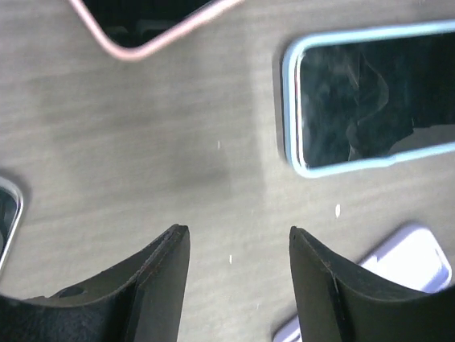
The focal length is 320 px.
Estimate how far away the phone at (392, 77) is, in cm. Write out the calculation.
Real span ≈ 7.9 cm
Opposite edges: (387, 27), (401, 160)
Apparent span = √((401 - 387)² + (160 - 27)²) = 134 px
Depth = focal length · real span / apparent span = 320 · 7.9 / 134 = 18.9 cm
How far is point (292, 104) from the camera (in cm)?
16.8
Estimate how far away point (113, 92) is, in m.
0.155
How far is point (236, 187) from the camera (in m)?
0.191
